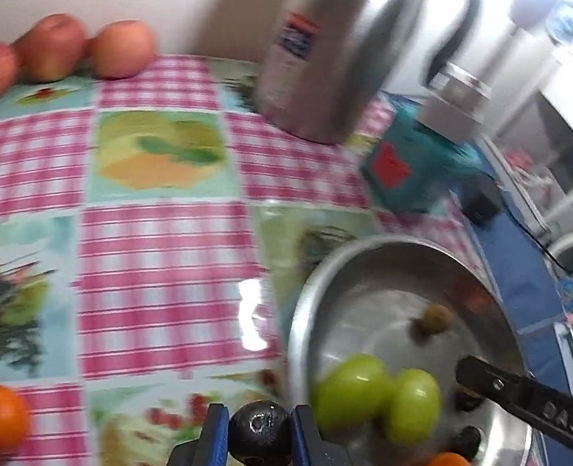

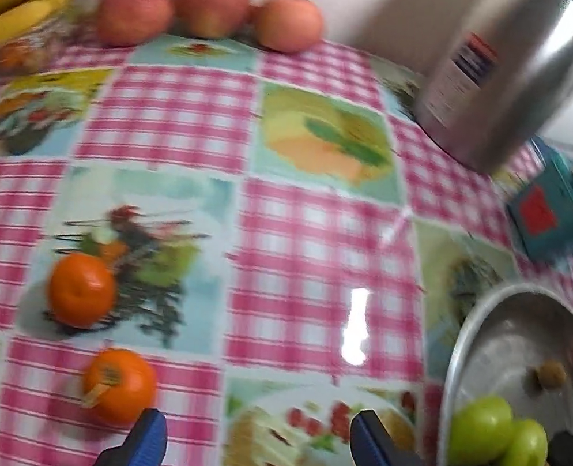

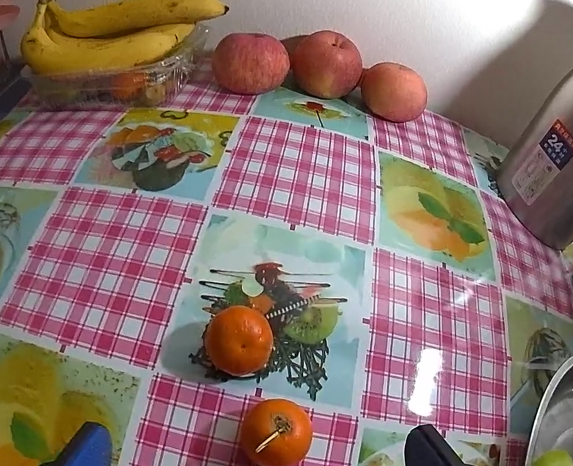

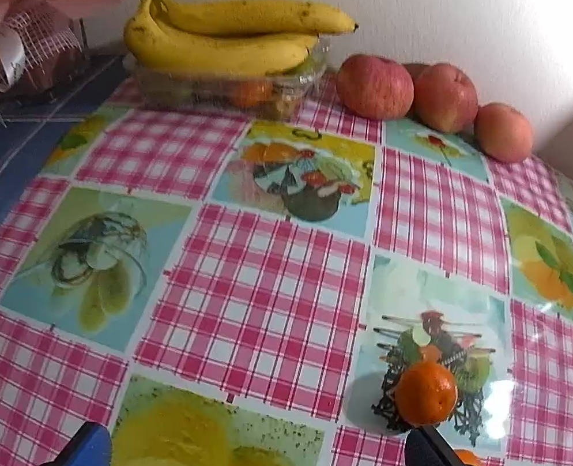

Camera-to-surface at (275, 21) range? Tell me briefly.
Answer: About 293 millimeters from the camera.
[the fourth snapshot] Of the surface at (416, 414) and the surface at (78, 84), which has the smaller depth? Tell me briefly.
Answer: Closer: the surface at (416, 414)
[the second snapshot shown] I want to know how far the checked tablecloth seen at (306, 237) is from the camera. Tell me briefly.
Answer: The checked tablecloth seen at (306, 237) sits about 219 millimeters away.
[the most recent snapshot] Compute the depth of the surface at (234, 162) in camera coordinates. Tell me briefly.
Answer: Around 277 millimeters.
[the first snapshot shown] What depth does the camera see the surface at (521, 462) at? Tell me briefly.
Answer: 191 millimeters from the camera.
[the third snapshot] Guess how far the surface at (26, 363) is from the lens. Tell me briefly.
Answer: 162 millimeters.
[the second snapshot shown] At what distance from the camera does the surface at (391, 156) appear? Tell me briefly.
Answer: Depth: 284 millimeters.
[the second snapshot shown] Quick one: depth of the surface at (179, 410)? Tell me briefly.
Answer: Its depth is about 150 millimeters.
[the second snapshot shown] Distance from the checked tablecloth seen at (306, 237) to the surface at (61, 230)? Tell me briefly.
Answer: roughly 150 millimeters
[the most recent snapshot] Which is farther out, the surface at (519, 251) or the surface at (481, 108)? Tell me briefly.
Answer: Probably the surface at (481, 108).
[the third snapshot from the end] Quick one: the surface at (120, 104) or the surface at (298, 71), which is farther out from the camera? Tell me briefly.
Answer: The surface at (298, 71), by depth.
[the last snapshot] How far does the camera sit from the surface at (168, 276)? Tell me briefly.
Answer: I'd estimate 213 millimeters.
